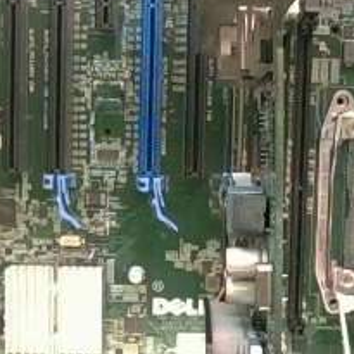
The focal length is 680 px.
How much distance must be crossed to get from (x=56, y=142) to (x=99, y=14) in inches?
2.37

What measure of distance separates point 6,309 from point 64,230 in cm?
4.5

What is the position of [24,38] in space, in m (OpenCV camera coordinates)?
(-0.068, -0.062, 0.310)

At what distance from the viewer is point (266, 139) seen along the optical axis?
1.011 feet

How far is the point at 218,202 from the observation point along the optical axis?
0.312 meters

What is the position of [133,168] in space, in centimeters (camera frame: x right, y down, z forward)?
(-1.9, -0.4, 31.2)

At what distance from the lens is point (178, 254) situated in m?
0.314

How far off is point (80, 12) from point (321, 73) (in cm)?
11.3

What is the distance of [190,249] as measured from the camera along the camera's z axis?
31.4 centimetres

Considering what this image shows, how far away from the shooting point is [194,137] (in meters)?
0.309

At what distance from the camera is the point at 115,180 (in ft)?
1.026

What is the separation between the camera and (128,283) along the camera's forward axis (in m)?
0.314

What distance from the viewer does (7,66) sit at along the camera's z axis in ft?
1.020

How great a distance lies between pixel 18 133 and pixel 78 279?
7.1 centimetres

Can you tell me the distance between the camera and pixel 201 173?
0.307 meters

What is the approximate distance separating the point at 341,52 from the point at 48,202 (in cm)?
15.0

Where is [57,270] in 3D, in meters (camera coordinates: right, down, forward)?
(-0.054, 0.043, 0.312)

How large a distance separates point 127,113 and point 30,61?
4.9 cm
